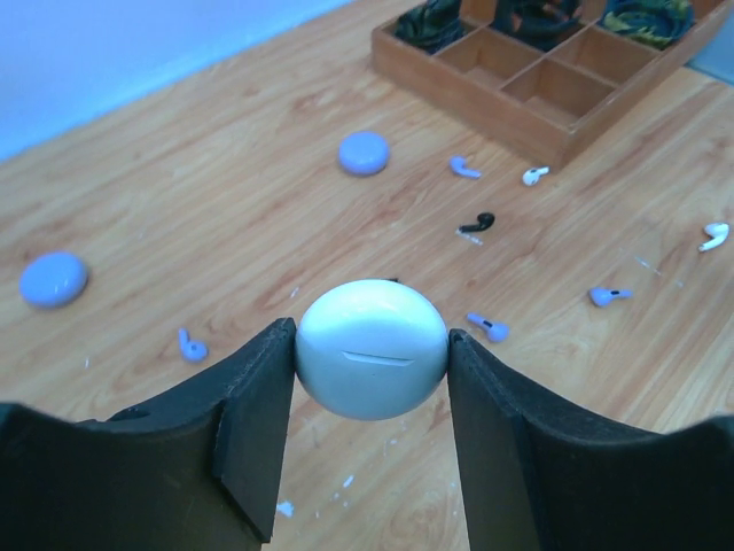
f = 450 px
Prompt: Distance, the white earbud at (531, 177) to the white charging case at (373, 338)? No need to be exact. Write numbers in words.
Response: three hundred forty-five millimetres

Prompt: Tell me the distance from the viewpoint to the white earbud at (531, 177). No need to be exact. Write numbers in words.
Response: four hundred nineteen millimetres

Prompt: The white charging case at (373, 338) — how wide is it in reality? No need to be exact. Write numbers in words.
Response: forty-six millimetres

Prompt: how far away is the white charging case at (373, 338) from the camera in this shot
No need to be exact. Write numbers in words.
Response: one hundred twenty-eight millimetres

